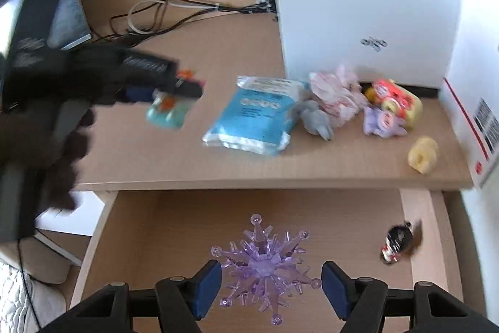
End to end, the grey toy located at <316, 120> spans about 5 centimeters.
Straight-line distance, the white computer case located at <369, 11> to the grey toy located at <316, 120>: 15 centimeters.
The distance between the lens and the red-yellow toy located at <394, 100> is 28 centimeters.
